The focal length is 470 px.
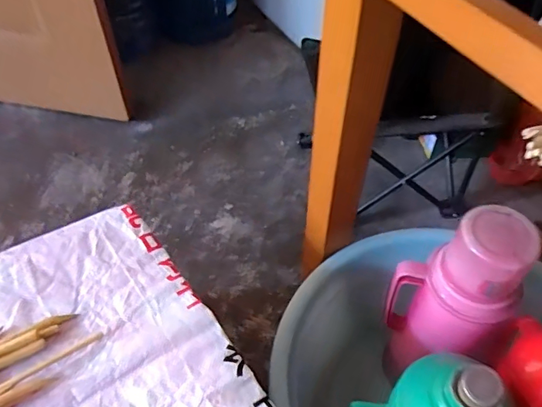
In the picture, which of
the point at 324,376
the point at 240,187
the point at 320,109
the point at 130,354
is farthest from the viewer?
the point at 240,187

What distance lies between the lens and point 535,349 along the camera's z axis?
47.9 cm

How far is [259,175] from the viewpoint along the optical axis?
1.068 metres

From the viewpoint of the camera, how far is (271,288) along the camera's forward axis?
0.867 m

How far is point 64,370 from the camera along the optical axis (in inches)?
18.19

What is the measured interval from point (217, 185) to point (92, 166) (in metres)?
0.277

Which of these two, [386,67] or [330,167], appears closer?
[386,67]

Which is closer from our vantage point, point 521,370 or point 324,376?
point 521,370

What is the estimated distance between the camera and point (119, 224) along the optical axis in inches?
22.72

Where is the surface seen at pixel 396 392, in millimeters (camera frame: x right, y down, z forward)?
(133, 200, 465)

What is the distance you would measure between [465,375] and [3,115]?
1152 mm

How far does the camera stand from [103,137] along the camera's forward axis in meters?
1.119

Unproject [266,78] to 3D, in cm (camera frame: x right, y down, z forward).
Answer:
(-0.4, -32.1, 128.0)

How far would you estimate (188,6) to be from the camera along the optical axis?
4.134 feet

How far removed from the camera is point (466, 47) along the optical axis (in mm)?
324

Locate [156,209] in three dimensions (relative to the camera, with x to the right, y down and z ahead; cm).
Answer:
(-22.8, 1.7, 98.8)

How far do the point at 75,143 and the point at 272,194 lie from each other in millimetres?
448

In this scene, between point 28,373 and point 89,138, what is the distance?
0.742 metres

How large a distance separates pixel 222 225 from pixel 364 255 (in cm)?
37.7

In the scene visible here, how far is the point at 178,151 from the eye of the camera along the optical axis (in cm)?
110.3

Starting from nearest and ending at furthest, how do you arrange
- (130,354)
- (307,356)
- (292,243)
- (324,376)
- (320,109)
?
(130,354), (320,109), (307,356), (324,376), (292,243)

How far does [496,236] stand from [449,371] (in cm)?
16.2

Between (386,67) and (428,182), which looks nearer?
(386,67)
